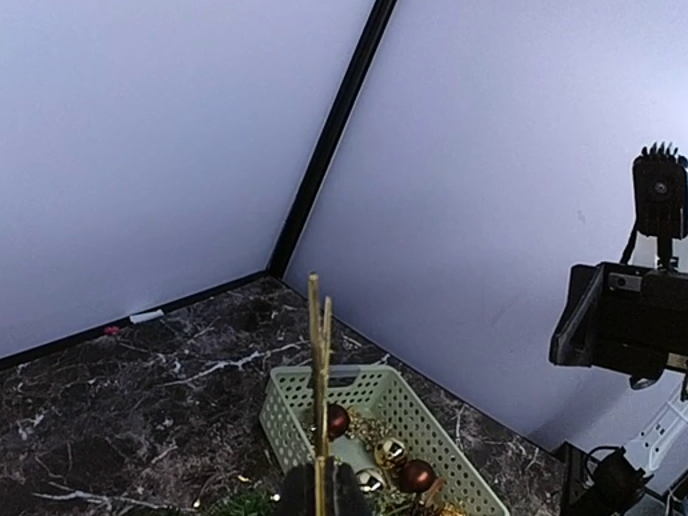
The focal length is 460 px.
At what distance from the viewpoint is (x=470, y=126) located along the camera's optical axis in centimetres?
79.4

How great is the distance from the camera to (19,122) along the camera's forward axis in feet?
1.182

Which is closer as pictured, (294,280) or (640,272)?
(640,272)

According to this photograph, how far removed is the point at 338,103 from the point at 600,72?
50.8cm

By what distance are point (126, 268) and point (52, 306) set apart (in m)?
0.129

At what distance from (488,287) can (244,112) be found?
0.535m

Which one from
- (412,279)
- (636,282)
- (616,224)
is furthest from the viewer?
(412,279)

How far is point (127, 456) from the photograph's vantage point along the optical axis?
43.1cm

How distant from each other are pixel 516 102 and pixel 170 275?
66.9cm

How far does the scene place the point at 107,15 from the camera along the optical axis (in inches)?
15.14

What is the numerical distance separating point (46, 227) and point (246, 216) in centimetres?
41.0

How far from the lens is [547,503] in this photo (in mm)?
624

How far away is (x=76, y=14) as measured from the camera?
1.156ft

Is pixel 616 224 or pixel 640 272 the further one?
pixel 616 224

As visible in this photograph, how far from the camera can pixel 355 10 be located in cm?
76.9

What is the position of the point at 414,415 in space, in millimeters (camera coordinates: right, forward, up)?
(100, 612, -220)

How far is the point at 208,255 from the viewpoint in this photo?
2.576 feet

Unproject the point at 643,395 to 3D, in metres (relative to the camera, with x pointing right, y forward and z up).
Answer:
(0.578, 0.728, -0.266)

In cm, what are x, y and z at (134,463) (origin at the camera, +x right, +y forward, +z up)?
(-22.4, 42.8, -22.6)

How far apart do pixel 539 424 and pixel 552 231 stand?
1.277ft

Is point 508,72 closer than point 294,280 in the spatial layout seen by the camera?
Yes

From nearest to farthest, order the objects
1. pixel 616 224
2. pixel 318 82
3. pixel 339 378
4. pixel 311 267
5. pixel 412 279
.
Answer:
pixel 339 378, pixel 616 224, pixel 318 82, pixel 412 279, pixel 311 267

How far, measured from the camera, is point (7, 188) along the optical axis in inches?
15.05
